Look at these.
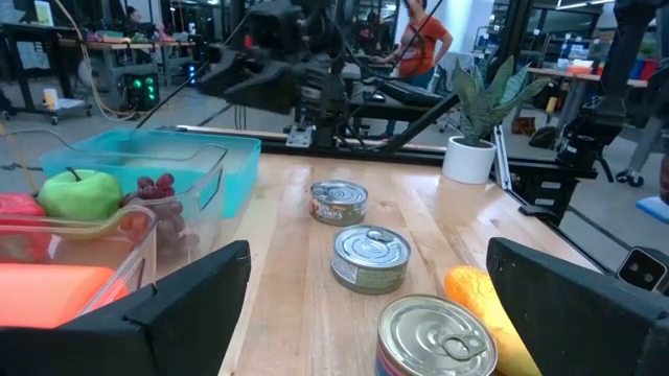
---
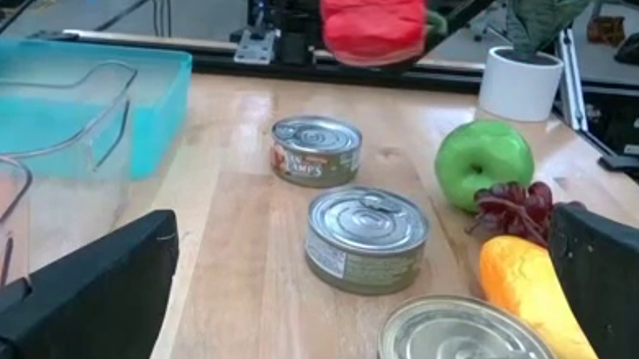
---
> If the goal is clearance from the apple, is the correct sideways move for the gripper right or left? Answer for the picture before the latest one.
right
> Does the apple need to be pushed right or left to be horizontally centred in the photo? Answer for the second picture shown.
left
